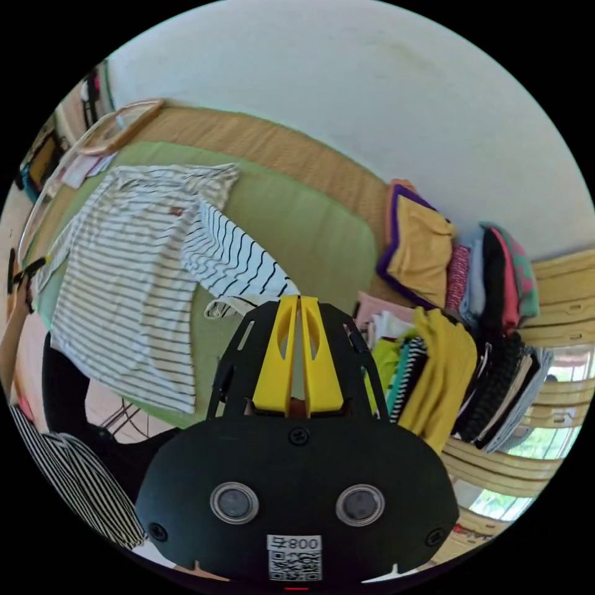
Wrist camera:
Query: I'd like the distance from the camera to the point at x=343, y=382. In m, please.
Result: 0.066 m
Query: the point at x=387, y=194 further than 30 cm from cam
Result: yes
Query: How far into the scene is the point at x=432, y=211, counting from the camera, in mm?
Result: 476 mm
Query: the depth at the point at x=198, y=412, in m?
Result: 0.307 m
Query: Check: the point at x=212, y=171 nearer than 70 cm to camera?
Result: yes
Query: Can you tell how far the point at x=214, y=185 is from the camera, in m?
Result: 0.329 m
